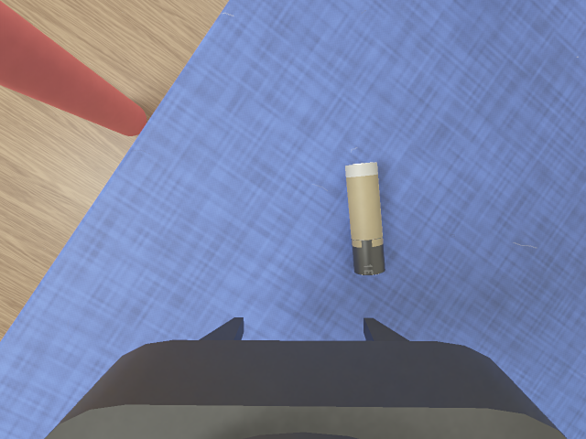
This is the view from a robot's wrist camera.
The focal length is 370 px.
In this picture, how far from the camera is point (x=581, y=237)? Approx. 195 millimetres.
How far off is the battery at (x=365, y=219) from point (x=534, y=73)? Approx. 114 millimetres.
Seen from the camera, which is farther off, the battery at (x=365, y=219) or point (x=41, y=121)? Point (x=41, y=121).
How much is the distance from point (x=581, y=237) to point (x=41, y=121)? Approx. 1154 millimetres.
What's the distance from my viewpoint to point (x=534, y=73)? Approx. 181 millimetres.
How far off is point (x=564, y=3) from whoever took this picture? Approx. 179 millimetres.
